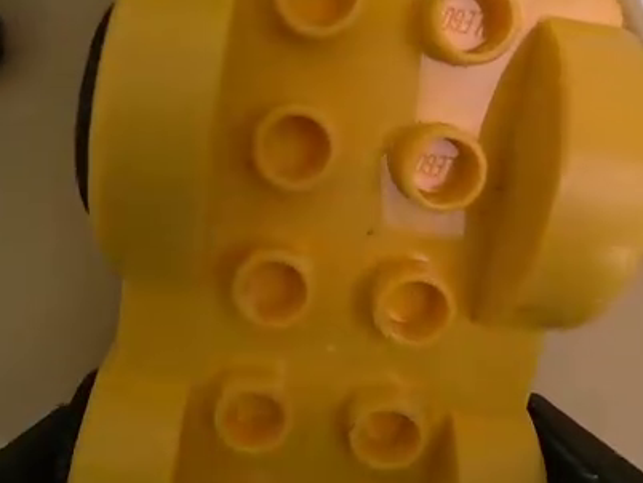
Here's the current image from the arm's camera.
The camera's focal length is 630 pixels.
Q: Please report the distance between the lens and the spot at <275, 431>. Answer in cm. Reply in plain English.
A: The camera sees the spot at <275, 431> at a depth of 7.4 centimeters.
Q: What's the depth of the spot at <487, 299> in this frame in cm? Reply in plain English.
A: The image puts the spot at <487, 299> at a depth of 7.1 centimeters.
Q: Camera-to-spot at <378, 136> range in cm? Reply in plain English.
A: In camera coordinates, the spot at <378, 136> has a depth of 6.8 centimeters.
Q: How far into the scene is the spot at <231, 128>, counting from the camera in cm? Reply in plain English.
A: Looking through the camera, the spot at <231, 128> is about 6.6 centimeters away.
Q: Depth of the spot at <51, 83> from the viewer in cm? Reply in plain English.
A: Along the camera's viewing axis, the spot at <51, 83> is 8.6 centimeters out.
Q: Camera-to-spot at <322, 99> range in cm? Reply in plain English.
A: Measured from the camera, the spot at <322, 99> is 6.7 centimeters away.
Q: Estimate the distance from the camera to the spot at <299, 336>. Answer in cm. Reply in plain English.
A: The depth of the spot at <299, 336> is 7.3 centimeters.
